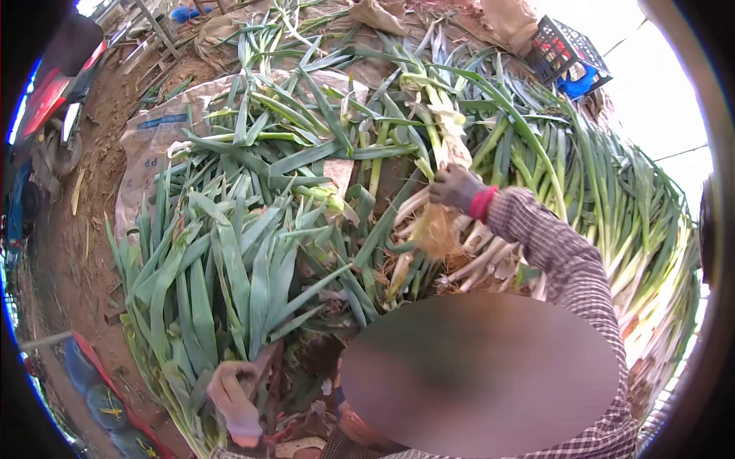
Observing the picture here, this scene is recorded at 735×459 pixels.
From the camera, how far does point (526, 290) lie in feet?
1.589

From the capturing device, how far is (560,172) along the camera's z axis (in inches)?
18.06

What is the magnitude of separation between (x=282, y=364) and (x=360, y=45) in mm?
1204

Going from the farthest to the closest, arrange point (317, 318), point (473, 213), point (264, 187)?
point (317, 318) → point (264, 187) → point (473, 213)

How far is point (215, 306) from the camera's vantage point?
1.129 feet

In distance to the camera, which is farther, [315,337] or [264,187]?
[315,337]

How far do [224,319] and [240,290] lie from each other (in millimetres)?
72

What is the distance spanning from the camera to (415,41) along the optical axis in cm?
79.8

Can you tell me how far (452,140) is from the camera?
49.6 cm

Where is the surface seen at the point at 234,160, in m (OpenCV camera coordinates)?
(-0.347, -0.197, 0.565)

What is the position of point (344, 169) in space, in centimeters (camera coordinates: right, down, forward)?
(-4.4, -18.2, 66.8)

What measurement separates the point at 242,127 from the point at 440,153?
0.526 m

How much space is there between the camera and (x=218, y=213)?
1.169 ft

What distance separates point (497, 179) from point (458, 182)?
228 mm

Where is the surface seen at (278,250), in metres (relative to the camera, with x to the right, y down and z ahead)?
(-0.150, 0.035, 0.416)

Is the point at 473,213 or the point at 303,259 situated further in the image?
the point at 303,259

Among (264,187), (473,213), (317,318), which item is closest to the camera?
(473,213)

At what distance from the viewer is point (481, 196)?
1.284ft

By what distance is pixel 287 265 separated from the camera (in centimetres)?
45.1

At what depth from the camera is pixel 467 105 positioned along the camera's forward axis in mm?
636

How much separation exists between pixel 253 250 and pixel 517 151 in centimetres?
74.6

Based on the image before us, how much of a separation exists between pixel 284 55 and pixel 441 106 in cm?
65.3
